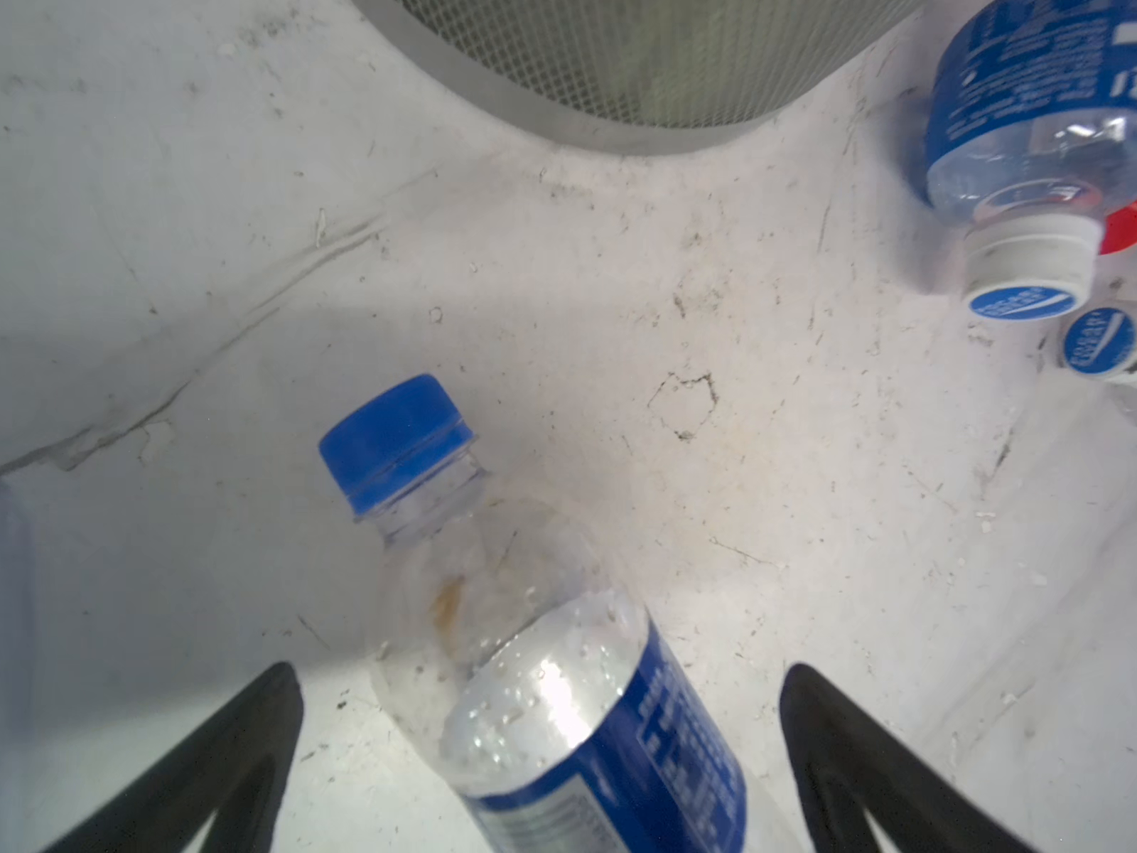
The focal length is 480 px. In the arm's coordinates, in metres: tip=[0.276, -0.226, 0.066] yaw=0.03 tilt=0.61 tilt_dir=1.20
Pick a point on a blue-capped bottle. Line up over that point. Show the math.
Blue-capped bottle: at (540, 664)
Spot straight below the gripper: (547, 691)
Offset right in the image: about -0.003 m
Offset up in the image: about 0.007 m
Image right, in the arm's axes = (cos(yaw), sin(yaw)) = (cos(0.03), sin(0.03)) = (1.000, 0.030)
Image up, in the arm's axes = (-sin(yaw), cos(yaw)) = (-0.030, 1.000)
Move = offset right * image right + offset up * image up = -0.003 * (1.000, 0.030) + 0.007 * (-0.030, 1.000) = (-0.003, 0.007) m
New position = tip + move = (0.276, -0.226) + (-0.003, 0.007) = (0.273, -0.219) m
Length of the move = sqrt((-0.003)^2 + 0.007^2) = 0.008 m
Already lined up (within 0.02 m)? 0.008 < 0.02, so yes
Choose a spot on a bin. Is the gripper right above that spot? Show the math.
Bin: at (651, 74)
Spot straight below the gripper: (547, 691)
Offset right in the image: about 0.029 m
Offset up in the image: about 0.132 m
Image right, in the arm's axes = (cos(yaw), sin(yaw)) = (cos(0.03), sin(0.03)) = (1.000, 0.030)
Image up, in the arm's axes = (-sin(yaw), cos(yaw)) = (-0.030, 1.000)
Move = offset right * image right + offset up * image up = 0.029 * (1.000, 0.030) + 0.132 * (-0.030, 1.000) = (0.025, 0.133) m
New position = tip + move = (0.276, -0.226) + (0.025, 0.133) = (0.301, -0.093) m
Length of the move = sqrt(0.025^2 + 0.133^2) = 0.135 m
Lined up (within 0.02 m)? 0.135 >= 0.02, so no
